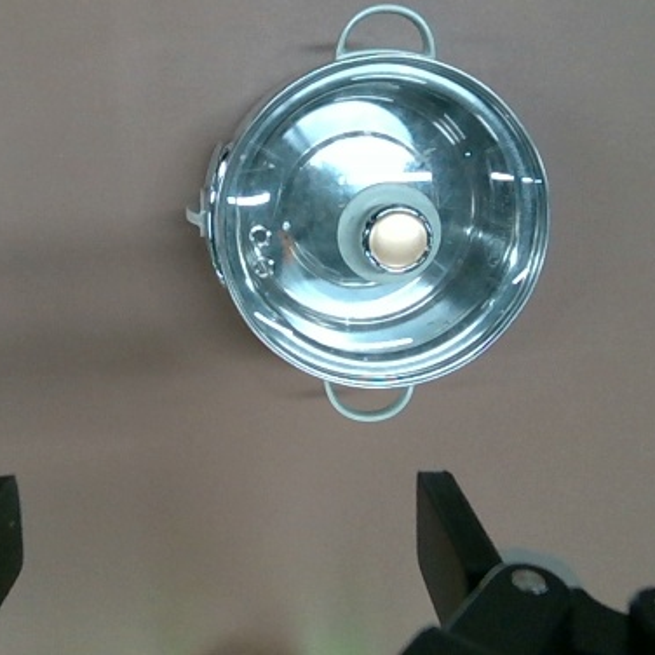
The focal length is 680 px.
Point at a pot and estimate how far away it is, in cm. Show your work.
Position in the image: (373, 211)
Edges: (258, 336), (503, 101)
Span in pixels = √((503 - 258)² + (336 - 101)²) = 339 px
Real span ≈ 24.2 cm
Depth = focal length × real span / span in pixels = 680 × 24.2 / 339 = 48.5 cm
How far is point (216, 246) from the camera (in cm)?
50.3
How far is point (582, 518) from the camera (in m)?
0.662
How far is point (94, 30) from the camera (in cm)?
58.1
